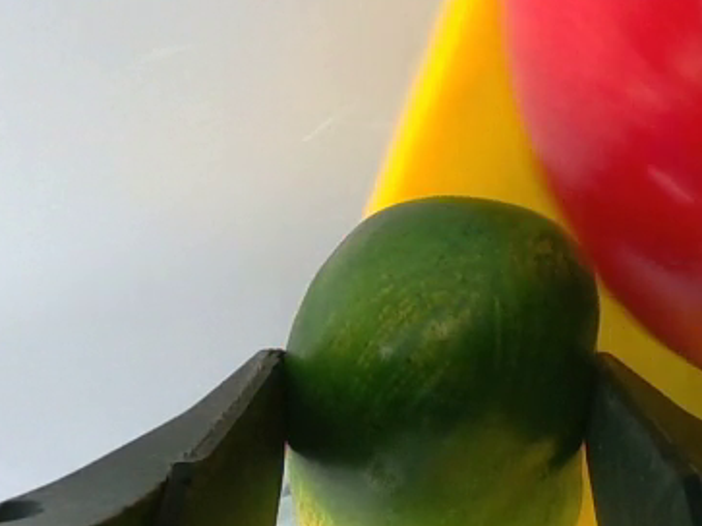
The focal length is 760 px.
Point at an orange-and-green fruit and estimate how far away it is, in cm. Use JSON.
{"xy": [441, 360], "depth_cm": 11.8}
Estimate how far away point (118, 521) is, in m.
0.071
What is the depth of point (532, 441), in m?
0.125
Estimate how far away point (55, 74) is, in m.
0.194
